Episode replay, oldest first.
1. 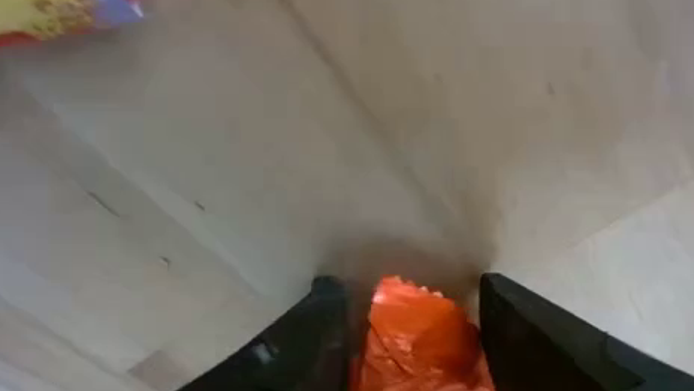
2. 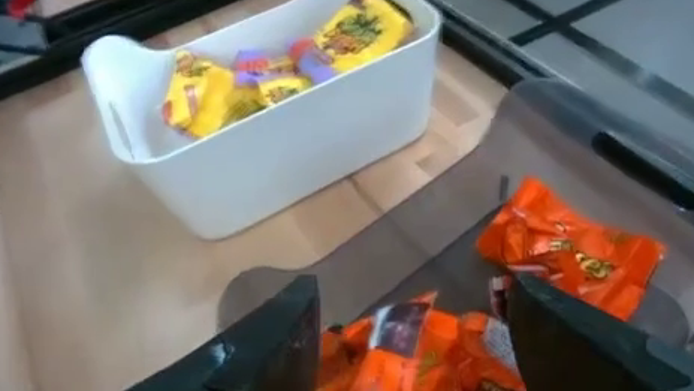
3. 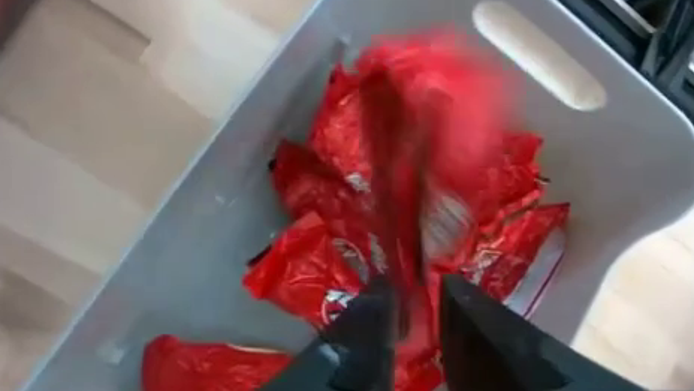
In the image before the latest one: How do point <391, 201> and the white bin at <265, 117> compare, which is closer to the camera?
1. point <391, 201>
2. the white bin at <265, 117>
2

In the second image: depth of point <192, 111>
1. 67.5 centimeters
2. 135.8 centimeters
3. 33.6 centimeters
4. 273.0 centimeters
3

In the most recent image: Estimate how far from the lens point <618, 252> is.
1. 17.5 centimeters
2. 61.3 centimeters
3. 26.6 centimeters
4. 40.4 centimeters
1

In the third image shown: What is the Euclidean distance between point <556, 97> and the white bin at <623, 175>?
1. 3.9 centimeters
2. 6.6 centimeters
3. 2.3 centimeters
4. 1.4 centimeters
1

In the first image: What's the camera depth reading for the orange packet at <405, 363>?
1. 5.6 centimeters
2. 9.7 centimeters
2

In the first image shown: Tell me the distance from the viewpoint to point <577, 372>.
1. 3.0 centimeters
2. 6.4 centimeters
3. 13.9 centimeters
2

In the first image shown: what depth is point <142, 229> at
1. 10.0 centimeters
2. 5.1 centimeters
1

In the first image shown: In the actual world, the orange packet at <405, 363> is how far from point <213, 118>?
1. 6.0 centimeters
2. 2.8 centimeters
1

